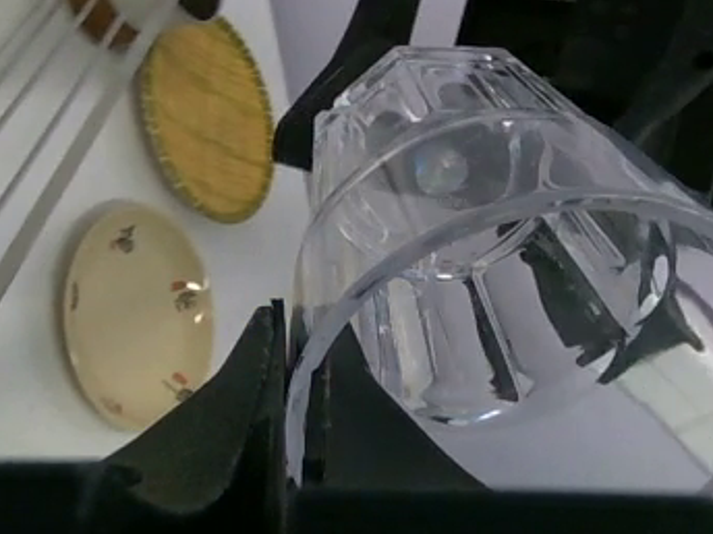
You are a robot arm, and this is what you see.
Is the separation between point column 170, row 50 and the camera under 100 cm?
yep

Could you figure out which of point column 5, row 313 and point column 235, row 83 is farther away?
point column 235, row 83

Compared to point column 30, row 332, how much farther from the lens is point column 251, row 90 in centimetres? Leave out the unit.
23.6

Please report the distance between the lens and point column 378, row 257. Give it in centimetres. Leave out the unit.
11.1

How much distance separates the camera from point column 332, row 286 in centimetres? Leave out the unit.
11.7

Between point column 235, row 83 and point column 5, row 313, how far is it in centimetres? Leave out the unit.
31.5

